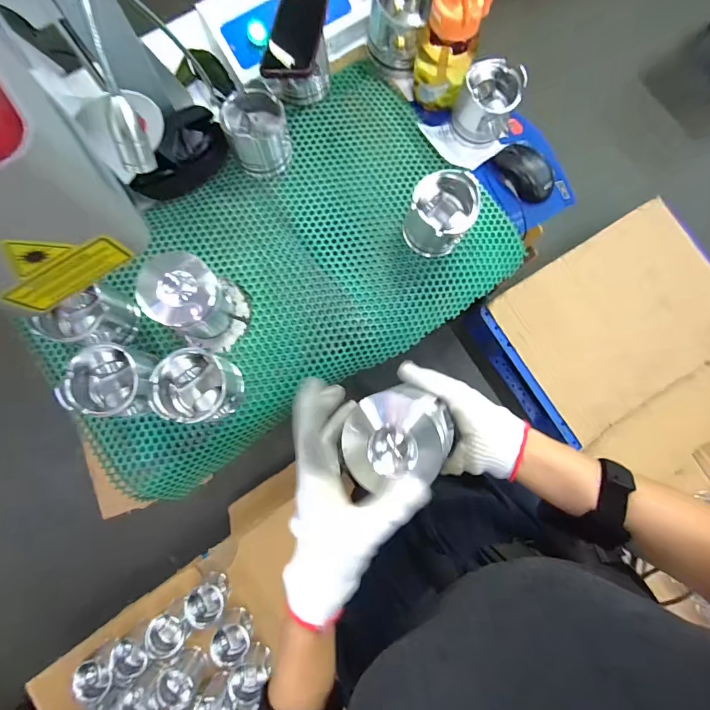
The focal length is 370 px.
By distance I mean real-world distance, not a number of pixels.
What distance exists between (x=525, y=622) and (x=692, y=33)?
2.129 meters

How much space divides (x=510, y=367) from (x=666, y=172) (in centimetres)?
89.2

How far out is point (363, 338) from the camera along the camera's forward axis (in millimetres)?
574

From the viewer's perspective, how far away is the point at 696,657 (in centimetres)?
16.2

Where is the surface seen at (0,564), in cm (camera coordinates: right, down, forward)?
(-121.9, 72.0, 127.7)

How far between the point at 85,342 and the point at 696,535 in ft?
2.215

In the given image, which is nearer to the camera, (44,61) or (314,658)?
(314,658)

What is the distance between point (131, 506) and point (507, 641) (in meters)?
1.389

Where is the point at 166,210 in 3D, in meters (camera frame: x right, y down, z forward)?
(-0.298, -0.229, 0.587)

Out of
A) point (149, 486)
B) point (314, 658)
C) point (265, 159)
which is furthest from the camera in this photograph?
point (265, 159)

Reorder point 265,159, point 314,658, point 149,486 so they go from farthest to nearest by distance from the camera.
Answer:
point 265,159, point 149,486, point 314,658

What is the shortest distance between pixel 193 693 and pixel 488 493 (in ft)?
3.065

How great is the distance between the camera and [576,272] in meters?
1.274

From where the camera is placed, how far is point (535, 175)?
2.032ft

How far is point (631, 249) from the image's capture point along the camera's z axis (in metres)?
1.217

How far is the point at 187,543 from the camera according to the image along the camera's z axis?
4.769 feet

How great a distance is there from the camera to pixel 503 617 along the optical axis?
0.210 meters

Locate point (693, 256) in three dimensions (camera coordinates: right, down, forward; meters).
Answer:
(1.130, -0.329, 1.240)

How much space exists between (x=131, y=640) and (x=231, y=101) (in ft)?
3.961

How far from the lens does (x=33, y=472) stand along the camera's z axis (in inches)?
52.74

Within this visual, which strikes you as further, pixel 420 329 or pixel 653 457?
pixel 653 457

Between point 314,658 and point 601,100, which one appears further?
point 601,100

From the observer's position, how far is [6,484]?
51.19 inches
